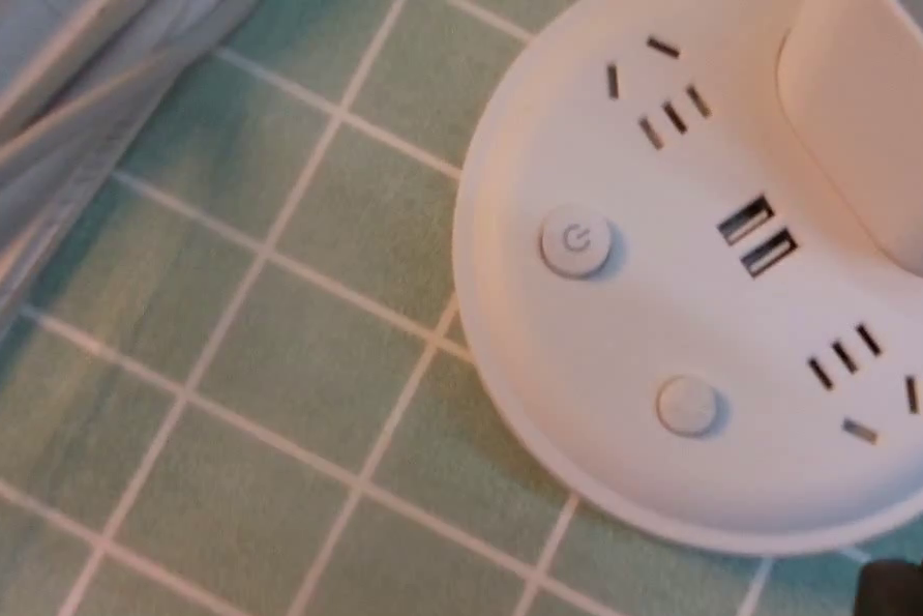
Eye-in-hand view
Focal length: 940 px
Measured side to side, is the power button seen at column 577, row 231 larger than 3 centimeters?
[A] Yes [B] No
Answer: B
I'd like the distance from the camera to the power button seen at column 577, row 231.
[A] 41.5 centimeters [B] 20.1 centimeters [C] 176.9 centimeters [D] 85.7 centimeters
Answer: B
